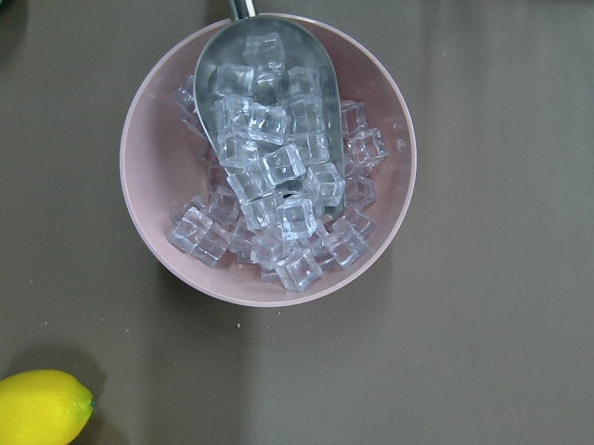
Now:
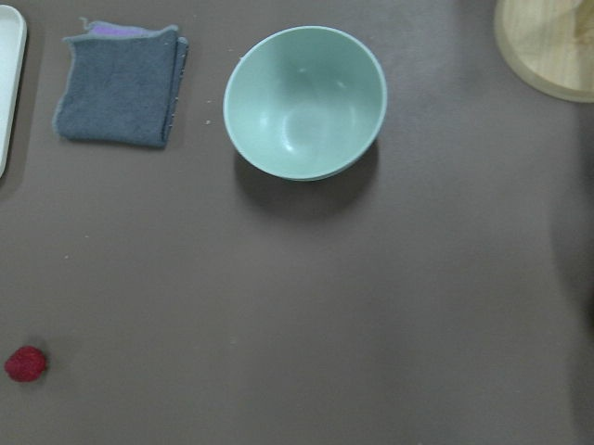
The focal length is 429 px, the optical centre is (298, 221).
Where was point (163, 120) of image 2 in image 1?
out of view
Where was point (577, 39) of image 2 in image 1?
out of view
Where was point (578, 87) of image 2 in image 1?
out of view
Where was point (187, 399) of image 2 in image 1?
out of view
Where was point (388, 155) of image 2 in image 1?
[35, 21]
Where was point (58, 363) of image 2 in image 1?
out of view
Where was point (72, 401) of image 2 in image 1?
out of view
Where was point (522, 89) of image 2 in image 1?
out of view
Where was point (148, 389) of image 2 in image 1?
out of view
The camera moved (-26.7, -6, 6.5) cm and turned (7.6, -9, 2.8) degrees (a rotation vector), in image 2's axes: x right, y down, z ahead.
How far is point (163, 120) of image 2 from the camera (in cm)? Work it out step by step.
Match in image 1: out of view, so can't triangulate
Estimated depth ≈ 42.2 cm
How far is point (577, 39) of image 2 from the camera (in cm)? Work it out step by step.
Match in image 1: out of view, so can't triangulate
Estimated depth ≈ 36.6 cm
